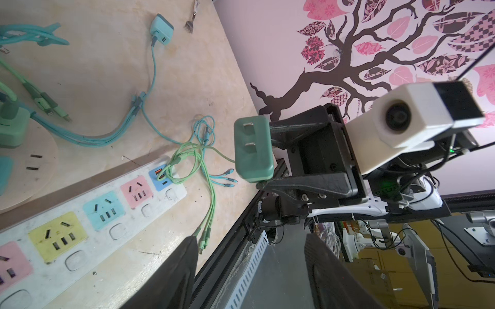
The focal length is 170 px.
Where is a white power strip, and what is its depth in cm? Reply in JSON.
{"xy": [45, 278], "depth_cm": 16.8}
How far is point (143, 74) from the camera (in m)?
0.35
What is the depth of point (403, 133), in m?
0.12
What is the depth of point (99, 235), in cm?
20.7
